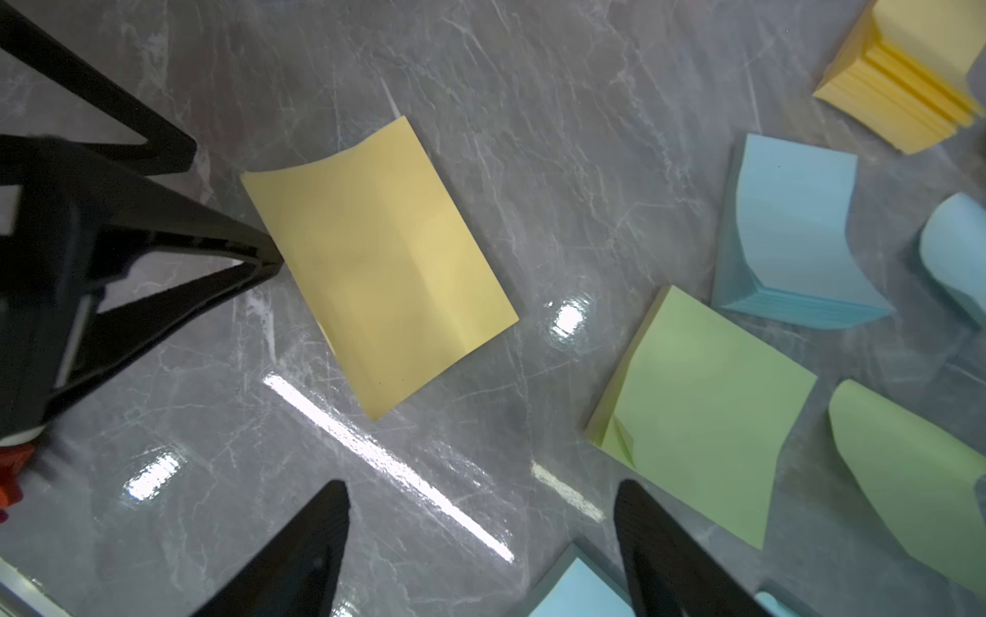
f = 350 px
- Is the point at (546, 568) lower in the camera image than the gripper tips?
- Yes.
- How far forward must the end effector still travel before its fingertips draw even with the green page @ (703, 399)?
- 58 millimetres.
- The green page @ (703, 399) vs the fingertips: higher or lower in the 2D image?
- Higher.
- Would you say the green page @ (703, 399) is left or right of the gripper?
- Right.
